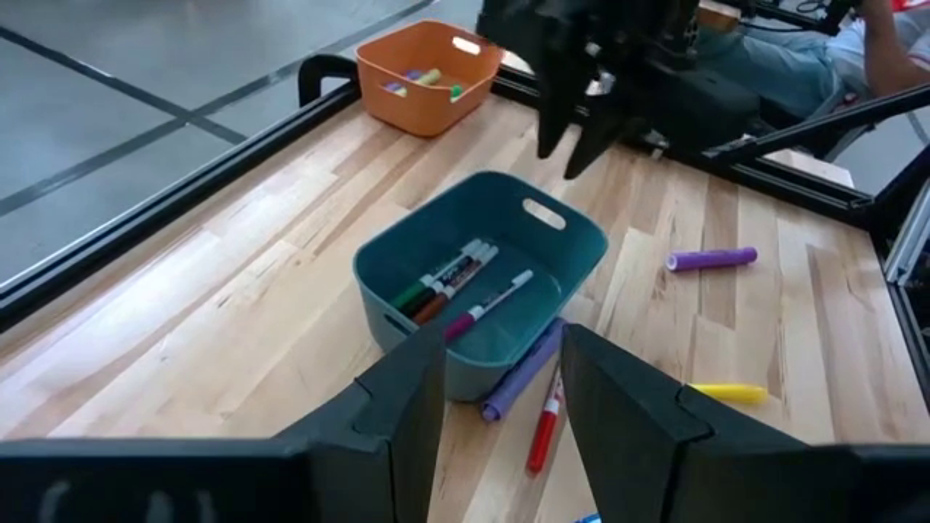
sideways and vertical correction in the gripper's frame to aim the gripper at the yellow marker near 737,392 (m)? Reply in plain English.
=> The alignment correction needed for the yellow marker near 737,392 in the gripper's own frame is 0.226 metres right and 0.191 metres down.
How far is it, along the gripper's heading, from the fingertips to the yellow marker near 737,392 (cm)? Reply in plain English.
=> Along the gripper's pointing direction, the yellow marker near 737,392 lies ahead of the fingertips by 25.3 centimetres.
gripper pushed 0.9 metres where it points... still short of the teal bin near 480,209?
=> nope
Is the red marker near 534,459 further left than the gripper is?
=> nope
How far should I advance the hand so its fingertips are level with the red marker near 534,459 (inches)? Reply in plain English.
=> Looking down the gripper's axis, the fingertips are behind the red marker near 534,459 by 6.9 inches.
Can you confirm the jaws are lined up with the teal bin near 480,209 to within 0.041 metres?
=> nope
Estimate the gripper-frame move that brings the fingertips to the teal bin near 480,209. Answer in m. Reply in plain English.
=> The fingertips will meet the teal bin near 480,209 after a gripper-frame move of 0.001 metres right, 0.054 metres down and 0.370 metres forward.
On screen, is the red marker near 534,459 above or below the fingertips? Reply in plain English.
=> The red marker near 534,459 appears below the fingertips in the image.
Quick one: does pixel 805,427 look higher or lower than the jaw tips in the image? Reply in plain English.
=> In the image, pixel 805,427 appears lower than the jaw tips.
